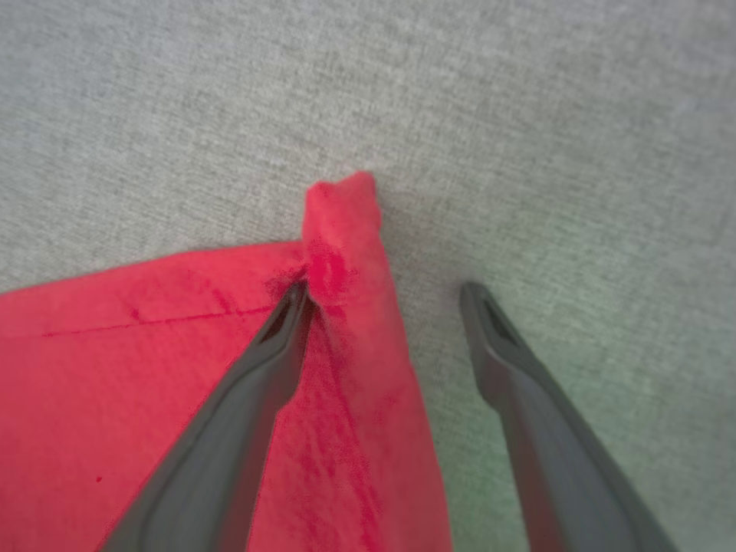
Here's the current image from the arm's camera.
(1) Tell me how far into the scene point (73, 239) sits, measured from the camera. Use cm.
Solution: 10.5cm
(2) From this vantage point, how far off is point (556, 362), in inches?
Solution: 3.7in
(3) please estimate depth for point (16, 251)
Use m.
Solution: 0.108m
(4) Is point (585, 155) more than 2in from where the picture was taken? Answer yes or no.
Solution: Yes
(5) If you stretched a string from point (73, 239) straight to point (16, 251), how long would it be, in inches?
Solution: 0.8in
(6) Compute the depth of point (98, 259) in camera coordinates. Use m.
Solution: 0.105m
